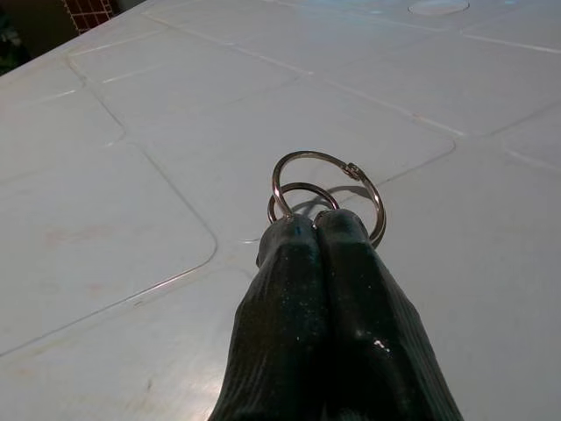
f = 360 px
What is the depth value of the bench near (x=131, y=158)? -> 7.2 in
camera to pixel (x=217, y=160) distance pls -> 6.6 in
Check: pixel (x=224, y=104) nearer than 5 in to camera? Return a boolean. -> False
